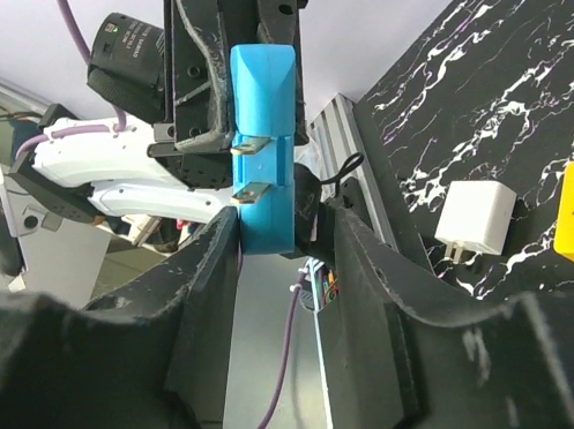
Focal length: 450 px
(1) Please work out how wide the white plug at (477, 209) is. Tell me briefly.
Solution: Roughly 55 millimeters.
